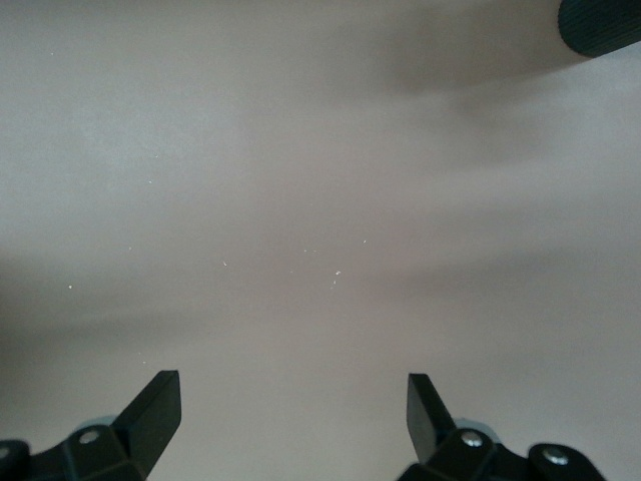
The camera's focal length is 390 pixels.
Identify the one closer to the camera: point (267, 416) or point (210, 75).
point (210, 75)
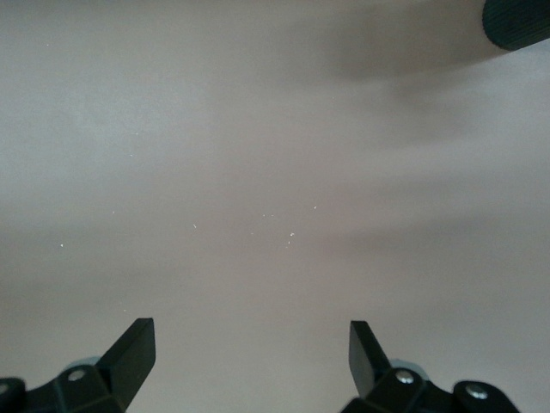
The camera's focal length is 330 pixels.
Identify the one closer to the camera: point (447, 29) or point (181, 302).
point (447, 29)
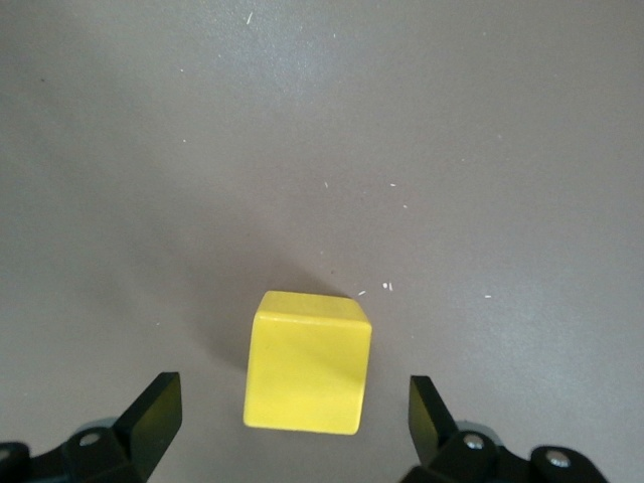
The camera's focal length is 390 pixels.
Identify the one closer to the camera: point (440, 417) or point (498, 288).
point (440, 417)
